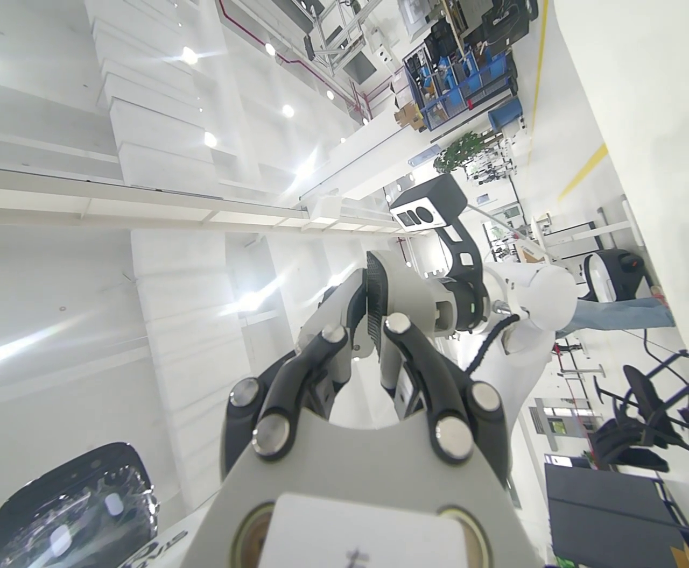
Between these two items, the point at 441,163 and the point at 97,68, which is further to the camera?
the point at 441,163

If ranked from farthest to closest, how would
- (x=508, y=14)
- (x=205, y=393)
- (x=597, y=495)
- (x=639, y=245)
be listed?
(x=205, y=393)
(x=597, y=495)
(x=508, y=14)
(x=639, y=245)

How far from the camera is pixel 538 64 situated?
2.768 metres

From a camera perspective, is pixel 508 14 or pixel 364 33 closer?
pixel 508 14

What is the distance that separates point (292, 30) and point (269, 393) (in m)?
7.297

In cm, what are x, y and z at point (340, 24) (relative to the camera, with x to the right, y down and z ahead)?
(-39.3, -383.9, 381.4)

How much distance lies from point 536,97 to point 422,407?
4.417 meters

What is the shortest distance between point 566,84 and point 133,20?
5798 millimetres

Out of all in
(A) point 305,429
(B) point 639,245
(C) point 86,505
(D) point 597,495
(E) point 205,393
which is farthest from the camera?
(E) point 205,393

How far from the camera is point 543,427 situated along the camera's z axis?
5131 mm

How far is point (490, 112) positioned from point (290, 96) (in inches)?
181.53

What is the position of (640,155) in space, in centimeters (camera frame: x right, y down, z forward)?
(32.7, -13.1, 28.5)

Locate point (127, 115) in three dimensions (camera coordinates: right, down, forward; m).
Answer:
(-3.552, -2.253, 3.586)

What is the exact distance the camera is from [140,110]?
12.094 ft

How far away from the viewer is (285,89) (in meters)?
5.751

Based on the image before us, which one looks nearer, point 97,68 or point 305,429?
point 305,429

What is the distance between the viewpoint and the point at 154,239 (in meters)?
4.015

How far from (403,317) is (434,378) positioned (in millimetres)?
24

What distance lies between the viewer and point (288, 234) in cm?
563.3

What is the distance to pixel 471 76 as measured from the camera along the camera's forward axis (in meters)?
3.806

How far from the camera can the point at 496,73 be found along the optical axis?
12.344 feet

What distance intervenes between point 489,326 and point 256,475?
0.814 feet

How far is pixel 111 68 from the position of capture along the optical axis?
11.149 ft
